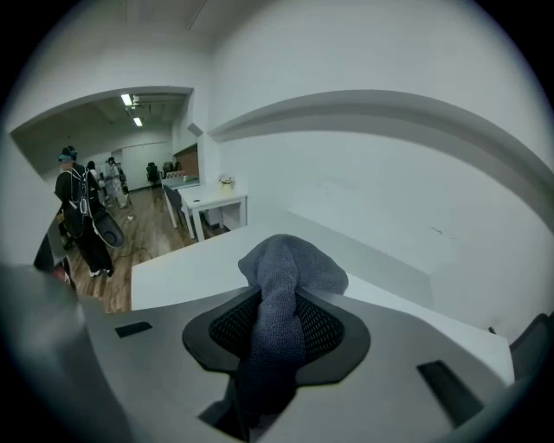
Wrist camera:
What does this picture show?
A fisheye view of a gripper holding a dark grey cloth near a white table, with people standing in a room with a wooden floor in the background.
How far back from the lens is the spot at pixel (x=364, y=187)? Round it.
2 ft.
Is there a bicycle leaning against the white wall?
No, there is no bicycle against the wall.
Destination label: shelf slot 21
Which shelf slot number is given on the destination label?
Slot 21
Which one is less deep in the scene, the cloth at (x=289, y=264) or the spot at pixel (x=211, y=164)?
The cloth at (x=289, y=264).
